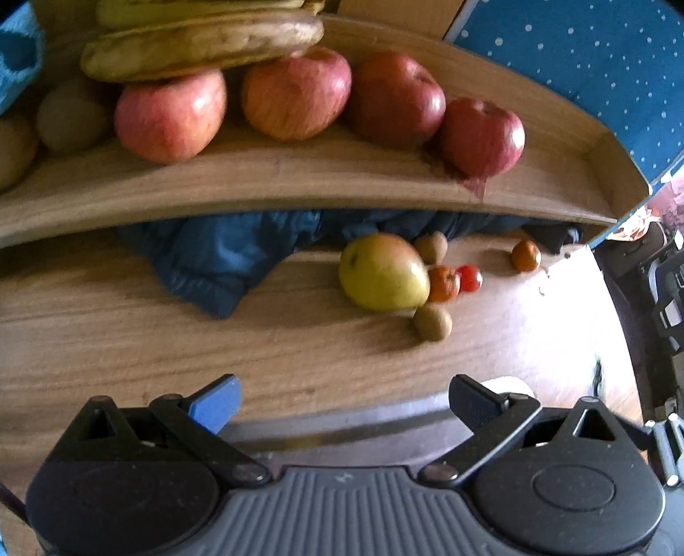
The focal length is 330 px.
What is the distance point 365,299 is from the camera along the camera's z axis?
214mm

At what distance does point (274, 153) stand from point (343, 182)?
47mm

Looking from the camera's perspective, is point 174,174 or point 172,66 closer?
point 172,66

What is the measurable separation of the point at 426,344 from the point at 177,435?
20.1 centimetres

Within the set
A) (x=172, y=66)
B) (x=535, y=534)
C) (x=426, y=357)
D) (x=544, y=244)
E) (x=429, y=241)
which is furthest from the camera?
(x=544, y=244)

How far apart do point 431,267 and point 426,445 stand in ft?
0.46

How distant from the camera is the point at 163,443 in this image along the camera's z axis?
78 mm

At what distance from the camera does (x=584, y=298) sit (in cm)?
32.1

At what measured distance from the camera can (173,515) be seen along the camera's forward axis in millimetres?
39

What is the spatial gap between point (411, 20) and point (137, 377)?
0.32 meters

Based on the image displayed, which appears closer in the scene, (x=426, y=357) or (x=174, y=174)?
(x=174, y=174)

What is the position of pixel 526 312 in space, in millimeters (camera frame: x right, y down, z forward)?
(180, 32, 281)

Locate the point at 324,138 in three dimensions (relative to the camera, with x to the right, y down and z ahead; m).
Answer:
(-0.012, -0.093, 0.204)

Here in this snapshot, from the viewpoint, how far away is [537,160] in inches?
11.36

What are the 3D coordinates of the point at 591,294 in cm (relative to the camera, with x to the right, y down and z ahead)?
(32.0, 1.6, 32.9)

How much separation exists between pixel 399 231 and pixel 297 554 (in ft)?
0.78

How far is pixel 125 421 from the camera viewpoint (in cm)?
6.6

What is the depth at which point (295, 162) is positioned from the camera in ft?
0.62

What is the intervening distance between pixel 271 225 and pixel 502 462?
177 millimetres

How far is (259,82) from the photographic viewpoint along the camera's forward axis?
15.4cm

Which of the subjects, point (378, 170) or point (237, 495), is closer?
point (237, 495)

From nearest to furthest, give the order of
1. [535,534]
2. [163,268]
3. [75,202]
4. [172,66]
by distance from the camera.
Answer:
[535,534] < [172,66] < [75,202] < [163,268]

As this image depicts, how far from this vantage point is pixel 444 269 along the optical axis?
0.804ft
